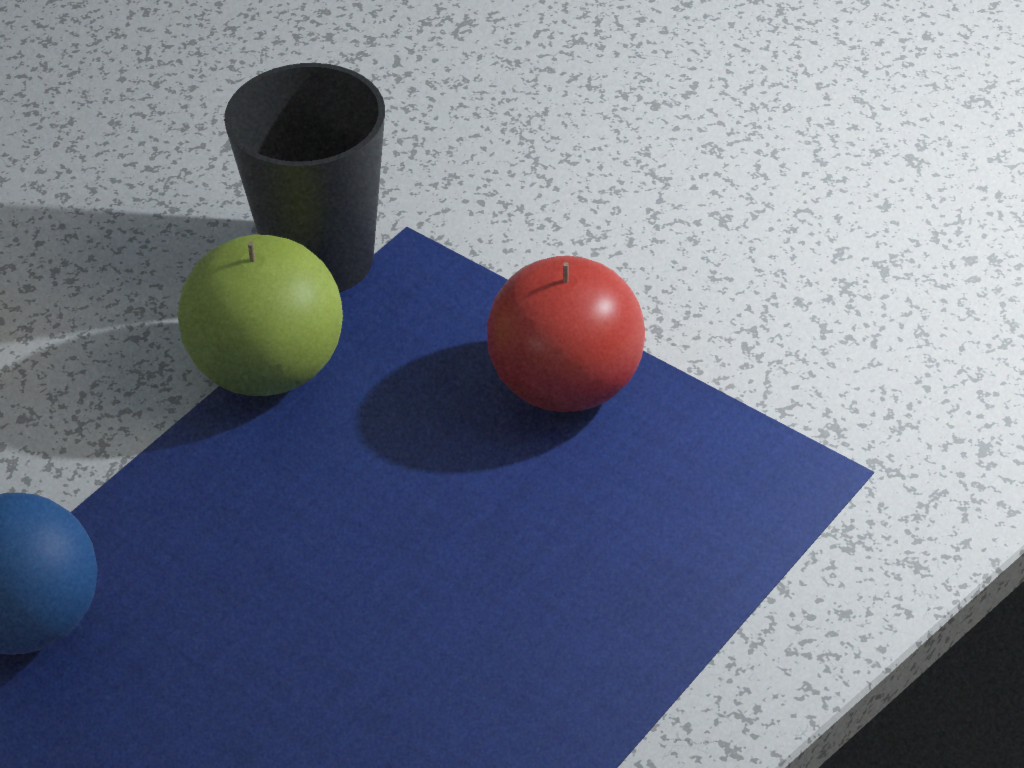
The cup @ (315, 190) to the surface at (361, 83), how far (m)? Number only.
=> 0.063
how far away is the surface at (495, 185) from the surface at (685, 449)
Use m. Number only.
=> 0.202
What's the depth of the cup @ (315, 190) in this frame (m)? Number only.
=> 1.016
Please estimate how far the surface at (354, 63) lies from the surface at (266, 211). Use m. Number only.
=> 0.193
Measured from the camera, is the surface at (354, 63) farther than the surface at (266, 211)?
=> Yes
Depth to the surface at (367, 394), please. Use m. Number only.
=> 1.031
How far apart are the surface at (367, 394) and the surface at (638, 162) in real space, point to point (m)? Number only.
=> 0.210
